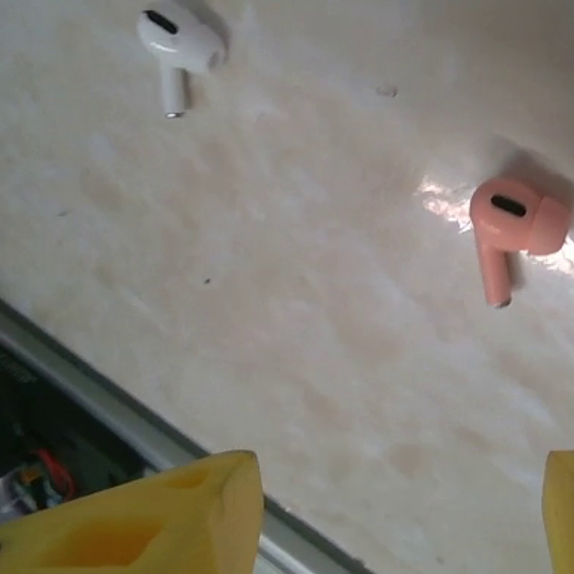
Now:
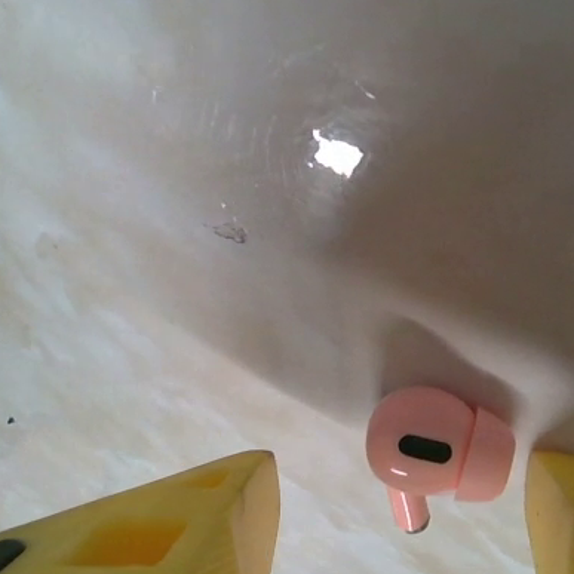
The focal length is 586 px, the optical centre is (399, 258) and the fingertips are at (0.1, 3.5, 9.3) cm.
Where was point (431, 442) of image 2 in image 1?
[512, 202]
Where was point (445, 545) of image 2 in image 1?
[522, 339]
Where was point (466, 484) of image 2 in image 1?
[536, 235]
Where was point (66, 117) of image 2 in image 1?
[292, 24]
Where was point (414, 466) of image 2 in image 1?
[501, 217]
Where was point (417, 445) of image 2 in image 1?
[503, 202]
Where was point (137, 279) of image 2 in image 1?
[320, 139]
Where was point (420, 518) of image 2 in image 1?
[504, 292]
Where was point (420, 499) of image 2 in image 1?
[504, 258]
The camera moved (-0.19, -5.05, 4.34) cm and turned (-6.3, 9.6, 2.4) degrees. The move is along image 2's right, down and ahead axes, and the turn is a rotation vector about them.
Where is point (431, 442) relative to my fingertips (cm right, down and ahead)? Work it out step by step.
Same point in image 1: (512, 202)
Lens distortion: small
Without the rotation = (512, 202) rotated by (6.3, -9.6, -2.4) degrees = (410, 135)
Parallax in y = 135 - 442 = -307 px
Pixels from centre = 135 - 258 = -123 px
Depth = (focal length * move down - pixels from centre * move ahead) / parallax = (586 * (-5.05) - (-123) * 4.34) / (-307) = (-2959.3 - (-533.82)) / (-307) = -2425.48 / (-307) = 7.9 cm
Right of the camera = (x - centre x) * depth / focal length = (431 - 399) * 7.9 / 586 = 0.4 cm
Down from the camera = (y - centre y) * depth / focal length = (442 - 258) * 7.9 / 586 = 2.5 cm
From the fingertips = (right, down, depth) - fingertips = (0.4, 2.5, 7.9) - (0.1, 3.5, 9.3) = (0.3, -1.0, -1.4) cm
Would the fingertips close on that exact spot? maybe
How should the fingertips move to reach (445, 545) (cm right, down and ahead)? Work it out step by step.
Same point in image 1: (522, 339)
Lens distortion: small
Without the rotation = (522, 339) rotated by (6.3, -9.6, -2.4) degrees = (423, 270)
Parallax in y = 270 - 545 = -275 px
Pixels from centre = 270 - 258 = 12 px
Depth = (focal length * move down - pixels from centre * move ahead) / parallax = (586 * (-5.05) - 12 * 4.34) / (-275) = (-2959.3 - 52.08) / (-275) = -3011.38 / (-275) = 11.0 cm
Right of the camera = (x - centre x) * depth / focal length = (445 - 399) * 11.0 / 586 = 0.9 cm
Down from the camera = (y - centre y) * depth / focal length = (545 - 258) * 11.0 / 586 = 5.4 cm
From the fingertips = (right, down, depth) - fingertips = (0.9, 5.4, 11.0) - (0.1, 3.5, 9.3) = (0.8, 1.9, 1.7) cm
Would the fingertips close on that exact spot? no
